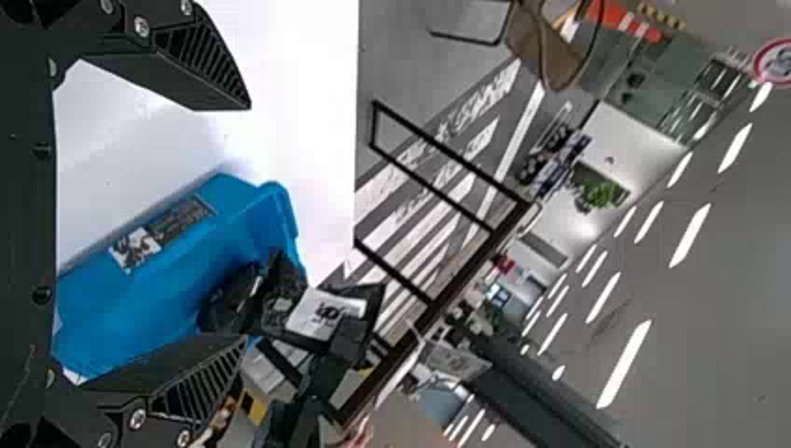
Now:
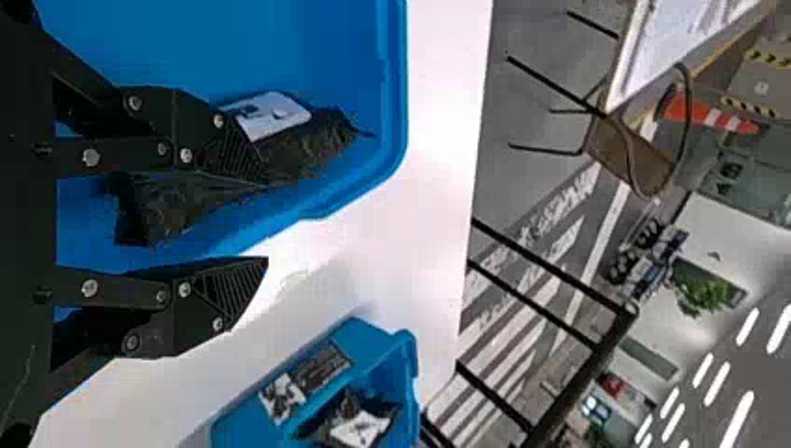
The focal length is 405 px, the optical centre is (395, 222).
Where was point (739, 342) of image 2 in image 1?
[617, 233]
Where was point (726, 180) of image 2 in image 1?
[630, 89]
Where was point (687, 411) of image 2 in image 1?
[569, 291]
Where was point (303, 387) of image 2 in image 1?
[160, 239]
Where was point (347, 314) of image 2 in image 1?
[213, 169]
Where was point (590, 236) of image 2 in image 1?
[505, 137]
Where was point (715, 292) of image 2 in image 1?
[604, 192]
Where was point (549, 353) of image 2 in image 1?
[461, 247]
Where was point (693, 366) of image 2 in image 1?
[579, 255]
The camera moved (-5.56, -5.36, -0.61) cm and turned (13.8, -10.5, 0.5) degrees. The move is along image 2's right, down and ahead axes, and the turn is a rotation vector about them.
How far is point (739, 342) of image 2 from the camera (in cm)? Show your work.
Match in image 1: (617, 233)
Lens distortion: small
With the camera's turn undone = (617, 233) rotated by (-13.8, 10.5, -0.5) degrees = (738, 339)
Shift in y = 339 - 342 = -3 px, too small to triangulate
Estimated depth ≈ 727.7 cm
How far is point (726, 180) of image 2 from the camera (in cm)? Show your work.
Match in image 1: (630, 89)
Lens distortion: small
With the camera's turn undone = (630, 89) rotated by (-13.8, 10.5, -0.5) degrees = (725, 178)
Shift in y = 178 - 180 = -2 px, too small to triangulate
Estimated depth ≈ 754.7 cm
